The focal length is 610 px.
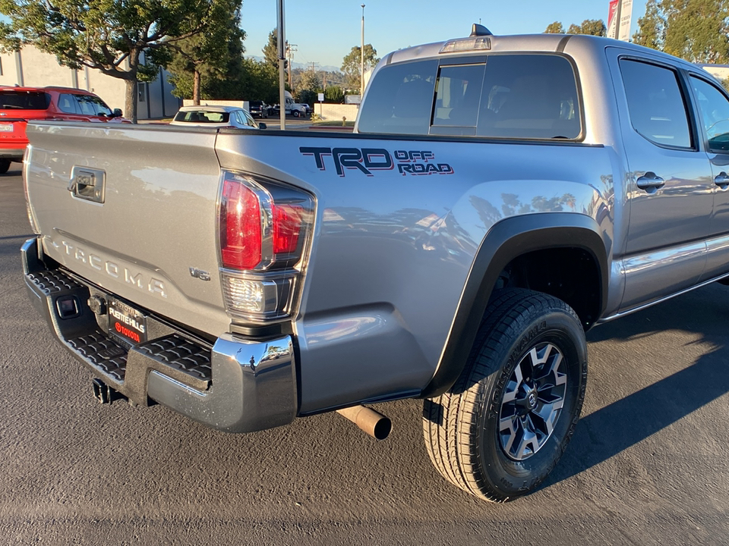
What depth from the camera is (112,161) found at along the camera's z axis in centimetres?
233

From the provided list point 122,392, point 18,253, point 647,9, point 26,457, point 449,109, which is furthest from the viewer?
point 647,9

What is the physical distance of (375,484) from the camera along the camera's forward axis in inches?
109

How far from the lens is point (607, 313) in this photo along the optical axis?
311 centimetres

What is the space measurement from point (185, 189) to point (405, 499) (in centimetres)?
160

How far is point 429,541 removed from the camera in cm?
239

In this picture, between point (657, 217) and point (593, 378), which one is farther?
point (593, 378)

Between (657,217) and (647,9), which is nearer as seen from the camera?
(657,217)

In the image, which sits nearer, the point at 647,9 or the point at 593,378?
the point at 593,378

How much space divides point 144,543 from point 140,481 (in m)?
0.44

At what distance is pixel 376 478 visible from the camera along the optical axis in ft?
9.22

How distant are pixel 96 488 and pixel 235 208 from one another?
1.62 metres

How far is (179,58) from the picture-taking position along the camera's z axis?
4659 centimetres

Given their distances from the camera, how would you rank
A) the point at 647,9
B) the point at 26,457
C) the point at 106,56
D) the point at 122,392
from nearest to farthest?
the point at 122,392 → the point at 26,457 → the point at 106,56 → the point at 647,9

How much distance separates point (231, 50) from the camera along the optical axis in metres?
48.9

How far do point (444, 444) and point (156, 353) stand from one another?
1.13 metres

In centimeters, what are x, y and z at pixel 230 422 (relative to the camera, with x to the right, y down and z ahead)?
(-42, 47, 194)

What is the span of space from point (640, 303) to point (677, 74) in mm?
1452

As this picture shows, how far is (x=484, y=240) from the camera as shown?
2.25 metres

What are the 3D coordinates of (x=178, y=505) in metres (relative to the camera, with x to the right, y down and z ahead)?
(-0.77, 0.97, 2.61)

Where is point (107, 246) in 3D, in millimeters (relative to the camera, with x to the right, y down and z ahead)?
(-1010, -103, 2485)

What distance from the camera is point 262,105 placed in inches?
2201

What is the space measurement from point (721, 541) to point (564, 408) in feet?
2.60
